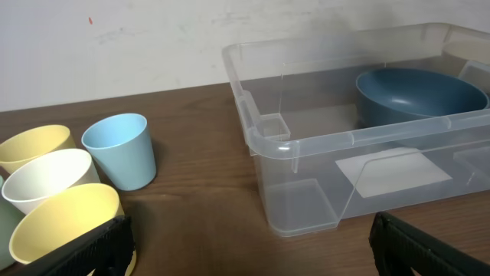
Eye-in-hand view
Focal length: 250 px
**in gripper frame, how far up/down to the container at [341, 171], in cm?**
Shift 4.5 cm down.

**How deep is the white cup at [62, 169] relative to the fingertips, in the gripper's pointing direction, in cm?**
16.7 cm more.

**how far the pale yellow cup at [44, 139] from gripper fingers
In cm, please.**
About 34.8 cm.

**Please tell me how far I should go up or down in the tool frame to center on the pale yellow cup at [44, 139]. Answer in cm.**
It's 7.0 cm down in the gripper's frame.

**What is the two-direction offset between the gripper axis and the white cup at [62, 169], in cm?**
Move the gripper 21.2 cm left and 8.5 cm down.

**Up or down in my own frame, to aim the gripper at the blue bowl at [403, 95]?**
The gripper should go down.

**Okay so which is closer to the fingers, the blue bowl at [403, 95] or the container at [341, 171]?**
That's the container.

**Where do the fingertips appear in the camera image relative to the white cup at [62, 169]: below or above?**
The fingertips appear below the white cup at [62, 169] in the camera image.

